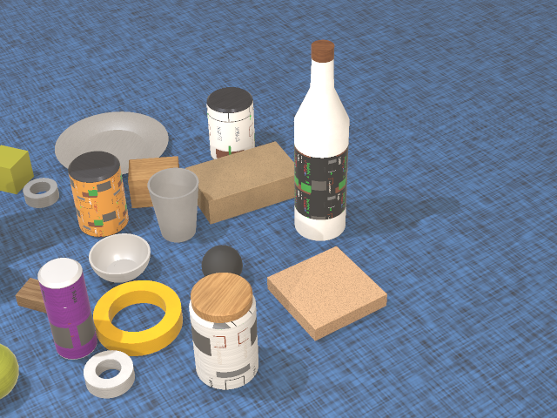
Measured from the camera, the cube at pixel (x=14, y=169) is 1.4m away.
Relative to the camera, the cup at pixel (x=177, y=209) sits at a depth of 1.3m.
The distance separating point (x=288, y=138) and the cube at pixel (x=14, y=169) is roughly 0.5m.
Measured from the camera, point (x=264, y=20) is 1.9m away.
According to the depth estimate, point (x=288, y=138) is 1.5m from the camera.
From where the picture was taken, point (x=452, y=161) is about 1.5m away.
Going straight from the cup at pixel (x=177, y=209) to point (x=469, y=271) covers 0.4m.
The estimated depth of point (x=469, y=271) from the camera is 1.3m.
